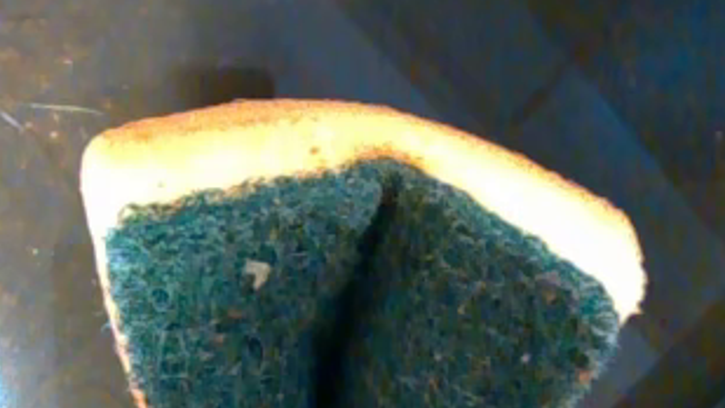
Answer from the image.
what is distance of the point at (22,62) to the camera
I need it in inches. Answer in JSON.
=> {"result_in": 5.2}
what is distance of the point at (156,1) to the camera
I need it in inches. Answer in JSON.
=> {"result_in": 5.4}
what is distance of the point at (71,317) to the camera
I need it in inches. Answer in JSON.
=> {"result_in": 5.5}
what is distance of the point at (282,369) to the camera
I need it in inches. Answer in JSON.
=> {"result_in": 2.8}
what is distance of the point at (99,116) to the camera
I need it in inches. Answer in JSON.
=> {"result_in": 5.4}
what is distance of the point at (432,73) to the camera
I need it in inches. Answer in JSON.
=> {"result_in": 5.9}
